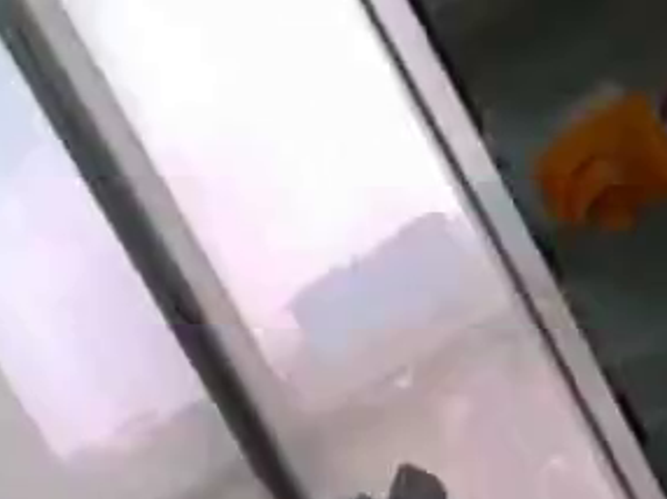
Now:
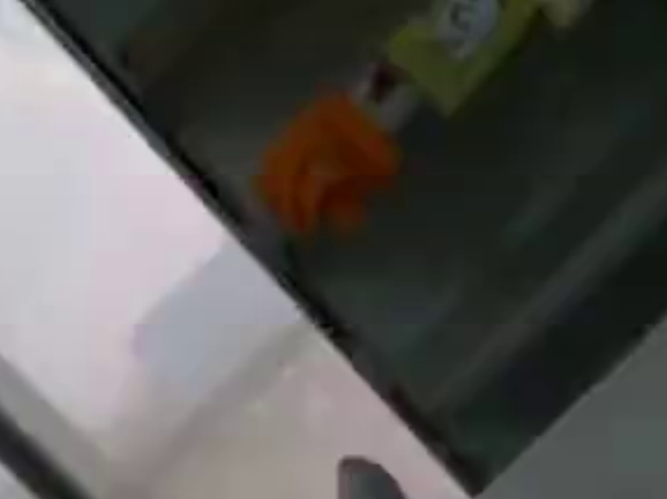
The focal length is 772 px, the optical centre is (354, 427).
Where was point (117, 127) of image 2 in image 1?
[392, 92]
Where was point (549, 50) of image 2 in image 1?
out of view
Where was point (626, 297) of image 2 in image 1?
out of view
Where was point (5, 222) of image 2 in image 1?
[265, 160]
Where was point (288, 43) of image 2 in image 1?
[583, 41]
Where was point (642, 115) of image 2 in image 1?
out of view
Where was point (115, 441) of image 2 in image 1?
[302, 397]
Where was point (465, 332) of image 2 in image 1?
out of view
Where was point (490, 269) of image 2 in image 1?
out of view
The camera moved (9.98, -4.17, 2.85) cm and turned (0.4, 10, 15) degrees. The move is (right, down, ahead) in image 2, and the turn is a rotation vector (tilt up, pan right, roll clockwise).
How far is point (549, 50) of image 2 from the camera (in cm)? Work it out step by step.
Match in image 1: out of view, so can't triangulate
Depth by eye: about 143.9 cm
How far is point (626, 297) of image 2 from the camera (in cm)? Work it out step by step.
Match in image 1: out of view, so can't triangulate
Depth by eye: about 150.8 cm
